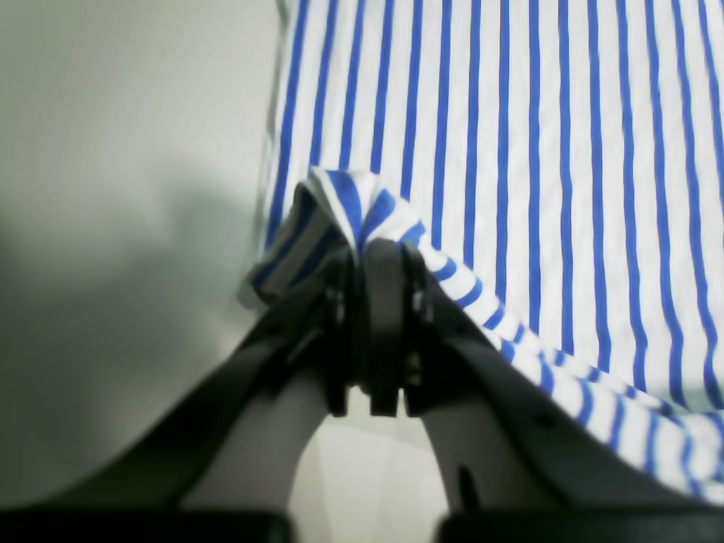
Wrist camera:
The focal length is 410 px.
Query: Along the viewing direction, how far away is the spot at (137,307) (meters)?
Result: 0.207 meters.
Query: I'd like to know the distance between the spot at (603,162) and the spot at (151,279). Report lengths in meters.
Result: 0.260 meters.
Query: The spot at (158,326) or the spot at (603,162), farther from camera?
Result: The spot at (603,162).
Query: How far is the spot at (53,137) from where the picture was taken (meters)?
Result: 0.219 meters.
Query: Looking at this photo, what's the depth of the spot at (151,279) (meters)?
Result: 0.209 meters.
